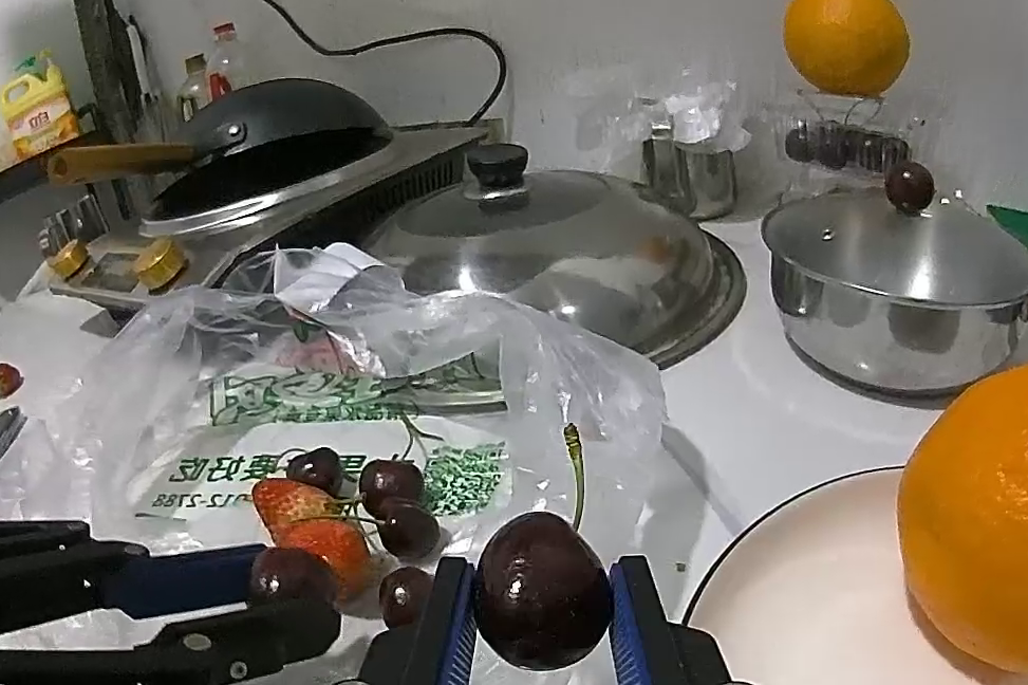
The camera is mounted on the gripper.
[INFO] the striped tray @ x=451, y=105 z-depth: No striped tray in view.
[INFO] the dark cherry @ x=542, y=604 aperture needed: 2.5 centimetres.
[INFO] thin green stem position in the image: x=579, y=469
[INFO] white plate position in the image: x=815, y=602
